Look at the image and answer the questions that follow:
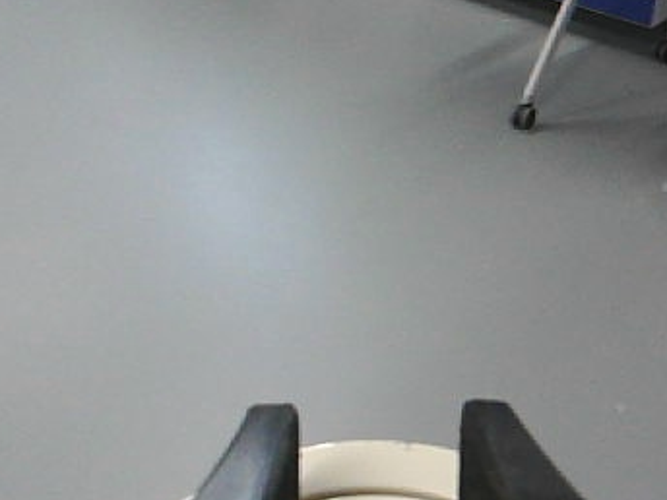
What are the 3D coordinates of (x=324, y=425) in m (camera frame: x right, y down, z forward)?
(-0.013, 0.265, 1.452)

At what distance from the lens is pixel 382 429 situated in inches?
56.88

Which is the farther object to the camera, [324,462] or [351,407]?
[351,407]

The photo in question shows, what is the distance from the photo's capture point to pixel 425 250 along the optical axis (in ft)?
5.893

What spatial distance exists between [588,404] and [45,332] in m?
0.903

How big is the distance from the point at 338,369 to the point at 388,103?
914 millimetres

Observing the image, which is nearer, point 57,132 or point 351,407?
point 351,407

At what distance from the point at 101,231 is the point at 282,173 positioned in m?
0.393

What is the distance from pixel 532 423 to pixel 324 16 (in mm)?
1608

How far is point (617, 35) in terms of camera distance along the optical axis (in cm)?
252.8

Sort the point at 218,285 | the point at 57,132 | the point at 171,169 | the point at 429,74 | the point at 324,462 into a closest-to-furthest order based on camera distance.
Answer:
the point at 324,462
the point at 218,285
the point at 171,169
the point at 57,132
the point at 429,74

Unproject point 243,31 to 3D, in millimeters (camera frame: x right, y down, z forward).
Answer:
(-247, -600, 2641)

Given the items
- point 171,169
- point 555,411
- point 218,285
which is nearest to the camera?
point 555,411

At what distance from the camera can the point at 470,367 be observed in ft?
5.052

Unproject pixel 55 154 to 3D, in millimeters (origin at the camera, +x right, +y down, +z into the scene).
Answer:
(-612, -212, 2144)

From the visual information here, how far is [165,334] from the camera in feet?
5.361

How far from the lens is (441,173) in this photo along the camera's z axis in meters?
2.012

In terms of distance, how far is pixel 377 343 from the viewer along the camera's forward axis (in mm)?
1591

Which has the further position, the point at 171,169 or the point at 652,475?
the point at 171,169

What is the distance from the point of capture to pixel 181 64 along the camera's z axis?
97.87 inches

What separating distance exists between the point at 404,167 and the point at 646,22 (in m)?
0.816

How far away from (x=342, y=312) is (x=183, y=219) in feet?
1.429

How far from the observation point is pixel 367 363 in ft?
5.098
